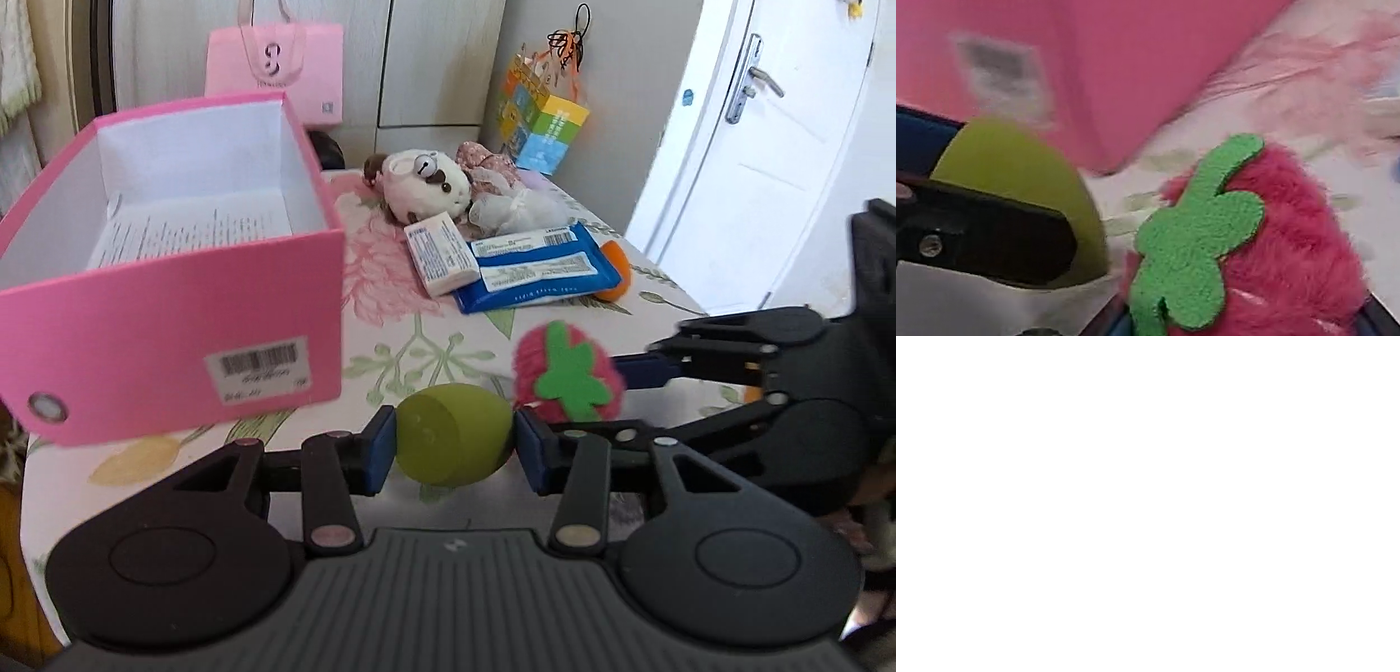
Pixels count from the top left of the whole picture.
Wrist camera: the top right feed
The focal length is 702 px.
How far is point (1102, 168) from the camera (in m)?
0.269
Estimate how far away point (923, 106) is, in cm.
32.3
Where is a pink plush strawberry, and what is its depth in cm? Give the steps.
Position in the image: (1247, 294)
Edge pixels: (1130, 283), (1363, 272)
Apparent span = sqrt((1363 - 1130)^2 + (283 - 272)^2) = 233 px
True span ≈ 4.3 cm
Distance from the camera = focal length * true span / apparent span = 702 * 4.3 / 233 = 13.0 cm
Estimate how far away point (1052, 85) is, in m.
0.253
